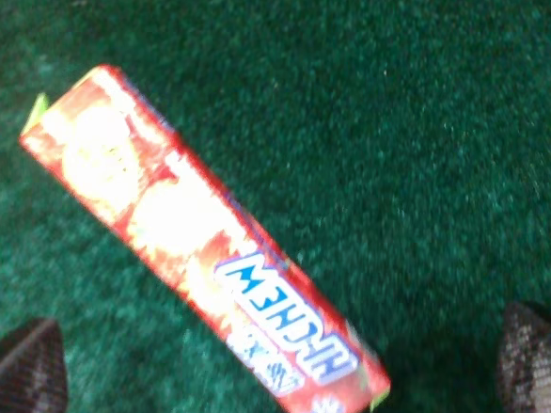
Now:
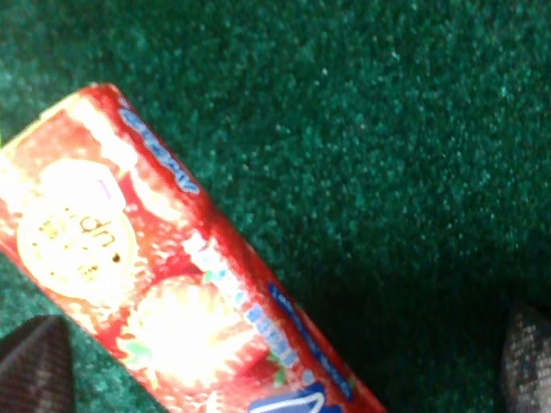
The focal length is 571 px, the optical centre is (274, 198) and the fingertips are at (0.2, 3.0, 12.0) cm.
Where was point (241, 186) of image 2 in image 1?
[203, 131]
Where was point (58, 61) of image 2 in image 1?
[81, 56]
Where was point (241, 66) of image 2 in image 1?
[195, 52]
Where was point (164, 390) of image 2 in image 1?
[158, 263]
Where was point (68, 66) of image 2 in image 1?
[87, 59]
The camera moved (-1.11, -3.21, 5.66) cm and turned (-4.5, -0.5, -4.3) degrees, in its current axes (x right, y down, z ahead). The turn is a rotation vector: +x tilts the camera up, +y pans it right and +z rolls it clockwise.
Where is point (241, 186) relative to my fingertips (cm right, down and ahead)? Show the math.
Same point in image 1: (203, 131)
Lens distortion: small
Without the rotation = (203, 131) rotated by (4.5, 0.5, 4.3) degrees = (214, 80)
Disparity in y = 80 - 186 = -106 px
Pixels from centre = 80 - 198 = -118 px
Depth = (focal length * move down - pixels from centre * move ahead) / disparity = (571 * (-3.21) - (-118) * 5.66) / (-106) = (-1832.91 - (-667.88)) / (-106) = -1165.03 / (-106) = 11.0 cm
Right of the camera = (x - centre x) * depth / focal length = (241 - 274) * 11.0 / 571 = -0.6 cm
Down from the camera = (y - centre y) * depth / focal length = (186 - 198) * 11.0 / 571 = -0.2 cm
From the fingertips = (right, down, depth) - fingertips = (-0.6, -0.2, 11.0) - (0.2, 3.0, 12.0) = (-0.8, -3.2, -1.0) cm
Between the fingers? no
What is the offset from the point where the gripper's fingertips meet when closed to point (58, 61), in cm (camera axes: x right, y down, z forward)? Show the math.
Same point in image 1: (81, 56)
Lens distortion: small
Without the rotation = (81, 56) rotated by (4.5, 0.5, 4.3) degrees = (95, -6)
Disparity in y = -6 - 61 = -67 px
Pixels from centre = -6 - 198 = -204 px
Depth = (focal length * move down - pixels from centre * move ahead) / disparity = (571 * (-3.21) - (-204) * 5.66) / (-67) = (-1832.91 - (-1154.64)) / (-67) = -678.27 / (-67) = 10.1 cm
Right of the camera = (x - centre x) * depth / focal length = (58 - 274) * 10.1 / 571 = -3.8 cm
Down from the camera = (y - centre y) * depth / focal length = (61 - 198) * 10.1 / 571 = -2.4 cm
From the fingertips = (right, down, depth) - fingertips = (-3.8, -2.4, 10.1) - (0.2, 3.0, 12.0) = (-4.0, -5.4, -1.9) cm
Between the fingers? no
